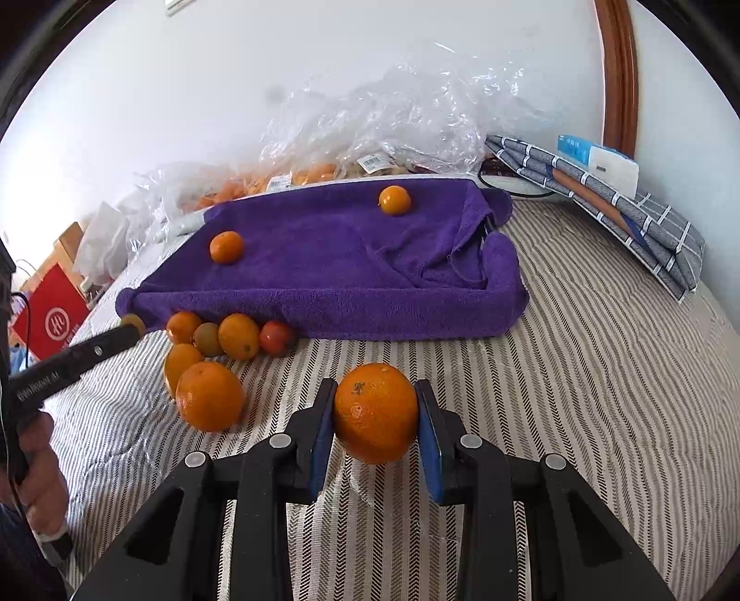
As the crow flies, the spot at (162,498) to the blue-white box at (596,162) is 463 millimetres.
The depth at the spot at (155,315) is 213 millimetres.
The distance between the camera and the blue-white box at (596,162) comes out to 244 millimetres.
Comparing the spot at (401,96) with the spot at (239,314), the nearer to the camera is the spot at (239,314).
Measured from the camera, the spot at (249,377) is 173 millimetres away.
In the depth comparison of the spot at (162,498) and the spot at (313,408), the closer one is the spot at (162,498).
